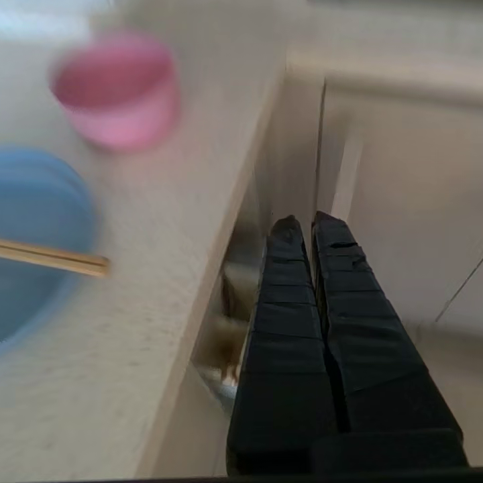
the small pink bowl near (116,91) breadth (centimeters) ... 10.7
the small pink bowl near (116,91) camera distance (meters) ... 0.454
